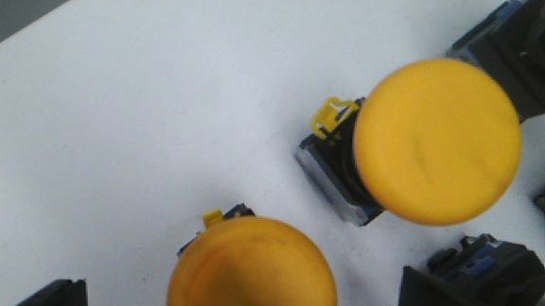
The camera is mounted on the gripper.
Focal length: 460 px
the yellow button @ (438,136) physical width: 37 mm.
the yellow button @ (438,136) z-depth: 105 mm.
